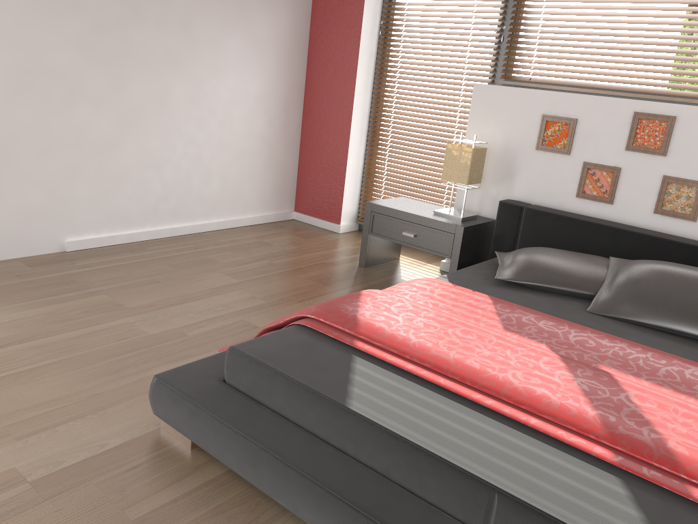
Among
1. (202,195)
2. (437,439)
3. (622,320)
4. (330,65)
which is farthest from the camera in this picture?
(330,65)

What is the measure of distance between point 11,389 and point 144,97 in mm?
2144

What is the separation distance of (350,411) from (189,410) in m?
0.52

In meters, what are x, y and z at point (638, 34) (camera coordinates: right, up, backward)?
(1.59, 1.25, -3.33)

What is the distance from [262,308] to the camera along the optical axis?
3021 millimetres

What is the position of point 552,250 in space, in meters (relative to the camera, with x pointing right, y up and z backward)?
(0.98, 0.06, -2.91)

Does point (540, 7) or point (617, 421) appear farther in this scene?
point (540, 7)

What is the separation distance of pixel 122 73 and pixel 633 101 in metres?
2.83

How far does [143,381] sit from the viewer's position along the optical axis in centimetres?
222

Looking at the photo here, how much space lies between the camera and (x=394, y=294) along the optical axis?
2.37 meters

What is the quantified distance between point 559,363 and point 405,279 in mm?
1878

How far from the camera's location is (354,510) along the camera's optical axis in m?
1.42

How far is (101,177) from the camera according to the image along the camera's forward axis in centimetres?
359

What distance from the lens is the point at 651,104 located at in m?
3.08

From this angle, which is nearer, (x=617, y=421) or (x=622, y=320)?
(x=617, y=421)

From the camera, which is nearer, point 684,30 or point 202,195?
point 684,30

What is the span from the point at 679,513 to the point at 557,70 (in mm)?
2897

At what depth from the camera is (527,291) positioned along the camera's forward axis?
108 inches

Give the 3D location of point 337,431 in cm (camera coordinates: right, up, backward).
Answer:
(-3, -45, -162)

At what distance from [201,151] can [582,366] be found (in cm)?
299

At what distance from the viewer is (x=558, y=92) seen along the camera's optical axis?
3368 mm

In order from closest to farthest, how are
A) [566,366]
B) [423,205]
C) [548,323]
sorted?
[566,366] → [548,323] → [423,205]

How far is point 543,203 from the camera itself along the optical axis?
3.52 m
